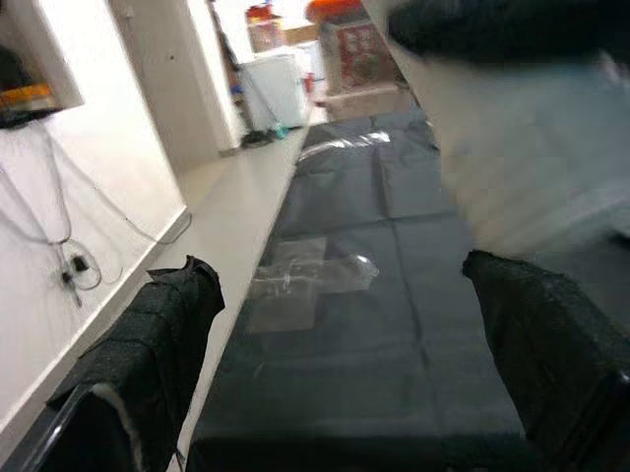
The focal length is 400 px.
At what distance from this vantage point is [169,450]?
0.242 feet

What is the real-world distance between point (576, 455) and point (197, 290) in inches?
2.96

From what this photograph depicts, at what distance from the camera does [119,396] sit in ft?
0.192

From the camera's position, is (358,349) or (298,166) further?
(298,166)

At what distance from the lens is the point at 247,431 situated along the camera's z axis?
0.768 ft

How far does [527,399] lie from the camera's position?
7.5 centimetres

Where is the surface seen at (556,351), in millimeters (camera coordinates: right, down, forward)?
(40, 20, 67)

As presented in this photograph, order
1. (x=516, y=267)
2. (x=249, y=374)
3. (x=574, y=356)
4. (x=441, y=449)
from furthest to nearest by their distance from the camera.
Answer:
1. (x=249, y=374)
2. (x=441, y=449)
3. (x=516, y=267)
4. (x=574, y=356)

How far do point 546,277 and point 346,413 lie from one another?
7.28 inches

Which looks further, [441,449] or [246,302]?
[246,302]

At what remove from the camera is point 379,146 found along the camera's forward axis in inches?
26.56

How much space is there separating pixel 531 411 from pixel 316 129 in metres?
0.832

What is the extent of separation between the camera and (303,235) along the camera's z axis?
1.450 feet

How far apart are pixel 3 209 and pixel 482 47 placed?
4.727 feet

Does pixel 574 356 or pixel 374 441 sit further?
pixel 374 441

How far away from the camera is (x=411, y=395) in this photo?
233 mm

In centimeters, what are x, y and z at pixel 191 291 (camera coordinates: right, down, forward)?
(-2.7, 1.2, 8.5)

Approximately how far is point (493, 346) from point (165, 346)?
6.9 cm

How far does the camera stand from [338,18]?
113.5 cm

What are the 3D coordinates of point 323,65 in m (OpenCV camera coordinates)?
(0.014, -0.513, 1.200)

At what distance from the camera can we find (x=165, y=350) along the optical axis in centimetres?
7.0

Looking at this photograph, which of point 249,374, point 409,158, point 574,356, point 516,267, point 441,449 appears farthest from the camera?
point 409,158

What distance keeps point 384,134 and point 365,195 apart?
0.273 meters
